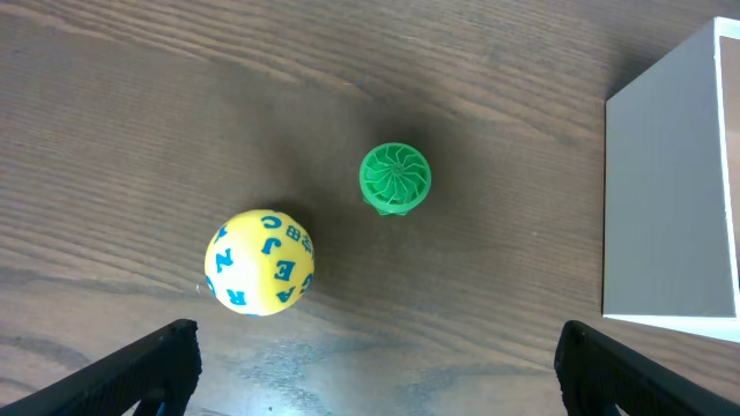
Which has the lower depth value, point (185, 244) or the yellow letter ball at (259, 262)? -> yellow letter ball at (259, 262)
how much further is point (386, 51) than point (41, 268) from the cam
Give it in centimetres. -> 7
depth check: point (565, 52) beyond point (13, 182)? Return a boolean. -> True
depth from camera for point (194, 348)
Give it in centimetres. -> 9
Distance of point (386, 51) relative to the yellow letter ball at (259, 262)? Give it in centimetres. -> 22
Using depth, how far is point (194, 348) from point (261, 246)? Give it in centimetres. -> 12
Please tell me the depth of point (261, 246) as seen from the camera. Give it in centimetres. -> 21
